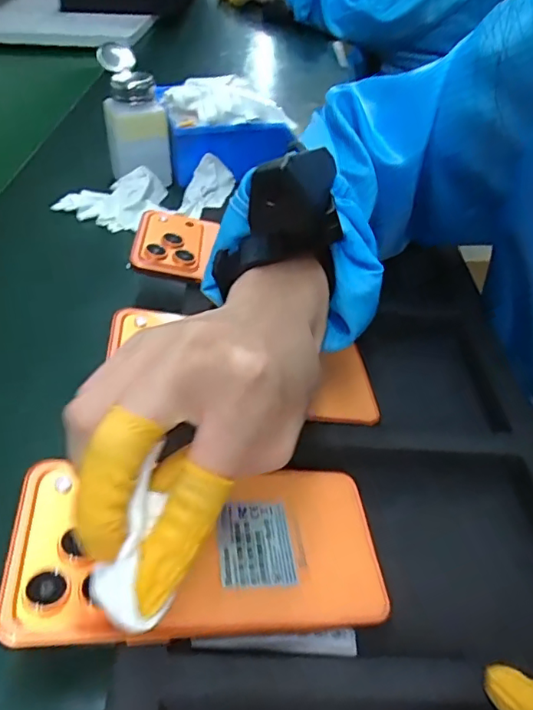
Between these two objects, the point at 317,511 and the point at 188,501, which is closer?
the point at 188,501

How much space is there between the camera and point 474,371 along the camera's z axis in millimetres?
369

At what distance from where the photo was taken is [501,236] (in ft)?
1.076

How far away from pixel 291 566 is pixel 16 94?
3.292 ft

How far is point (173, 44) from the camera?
989 millimetres

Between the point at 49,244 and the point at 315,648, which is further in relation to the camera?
the point at 49,244

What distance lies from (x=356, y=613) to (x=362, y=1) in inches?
37.83

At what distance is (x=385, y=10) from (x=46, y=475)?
3.132ft

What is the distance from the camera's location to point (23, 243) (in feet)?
1.477

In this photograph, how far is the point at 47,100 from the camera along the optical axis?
97.6cm

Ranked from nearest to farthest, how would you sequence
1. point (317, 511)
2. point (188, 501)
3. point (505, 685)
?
point (188, 501)
point (505, 685)
point (317, 511)

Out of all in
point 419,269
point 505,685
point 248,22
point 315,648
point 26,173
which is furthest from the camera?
point 248,22

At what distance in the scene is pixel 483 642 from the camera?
239 mm

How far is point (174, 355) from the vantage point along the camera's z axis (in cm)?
19.2

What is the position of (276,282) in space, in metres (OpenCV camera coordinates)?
(0.005, -0.036, 0.260)

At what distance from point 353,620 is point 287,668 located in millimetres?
38

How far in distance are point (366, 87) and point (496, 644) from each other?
33.4 cm

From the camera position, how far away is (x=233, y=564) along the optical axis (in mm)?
241

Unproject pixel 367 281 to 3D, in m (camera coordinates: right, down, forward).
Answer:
(0.052, -0.038, 0.274)

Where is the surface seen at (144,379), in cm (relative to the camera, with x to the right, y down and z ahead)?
(-4.2, 0.8, 18.5)

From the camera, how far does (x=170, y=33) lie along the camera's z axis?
98.1cm

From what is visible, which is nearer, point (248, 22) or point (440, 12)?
point (440, 12)

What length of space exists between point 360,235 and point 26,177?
1.353 feet
